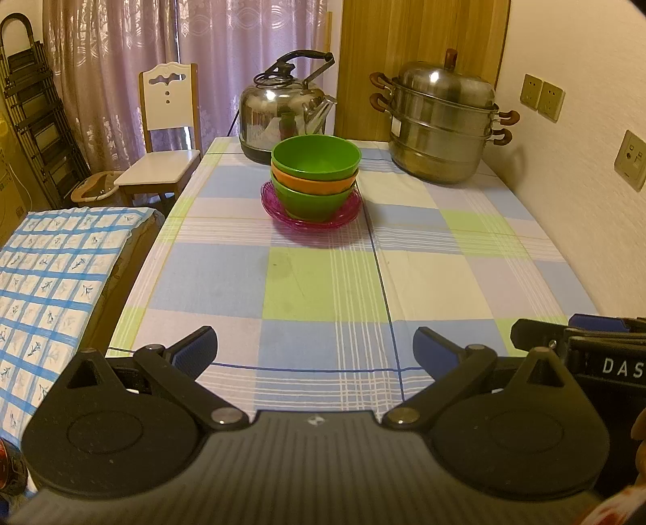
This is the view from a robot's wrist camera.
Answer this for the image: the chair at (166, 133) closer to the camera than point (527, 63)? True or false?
False.
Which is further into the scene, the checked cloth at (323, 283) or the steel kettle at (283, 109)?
The steel kettle.
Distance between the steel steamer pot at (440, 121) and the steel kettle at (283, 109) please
~359 mm.
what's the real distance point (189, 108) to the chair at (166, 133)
~264 mm.
